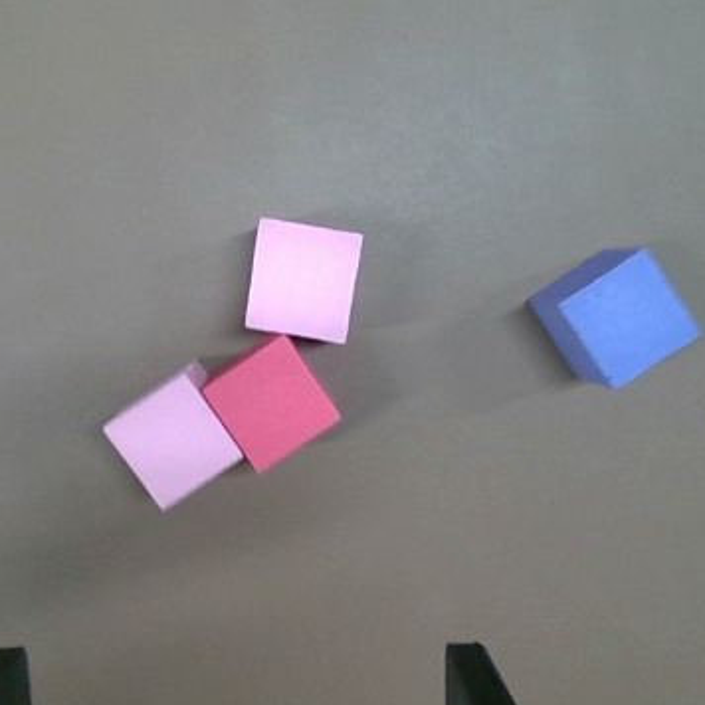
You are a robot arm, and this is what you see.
[request] Does a tool sliding straight from the purple block seen at <612, 313> to the red block seen at <270, 399> move toward the image's right edge?
[reply] no
[request] Cropping in from just one edge, from which edge, bottom or top, would the pink block seen at <305, 264> survive longer than the red block seen at <270, 399>?
[reply] bottom
[request] Would cropping away the right half of this picture keep the purple block seen at <612, 313> in view?
[reply] no
